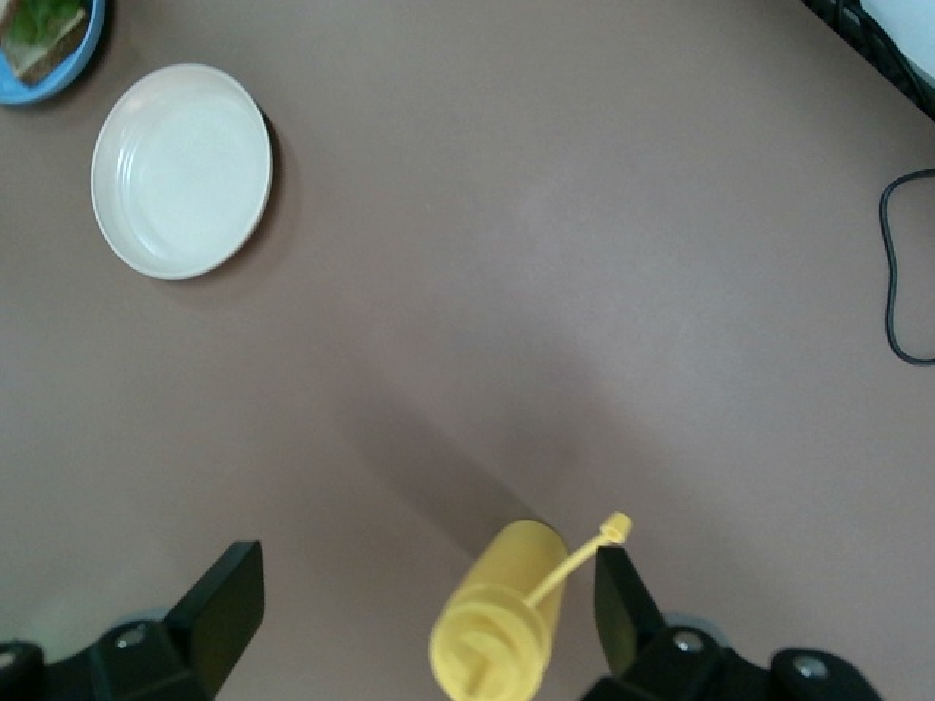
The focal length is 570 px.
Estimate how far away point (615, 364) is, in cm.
44.4
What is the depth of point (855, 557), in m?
0.401
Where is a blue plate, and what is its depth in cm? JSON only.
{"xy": [34, 94], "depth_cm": 56.6}
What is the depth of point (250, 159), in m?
0.521
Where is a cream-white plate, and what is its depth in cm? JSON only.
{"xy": [183, 154], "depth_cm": 54.2}
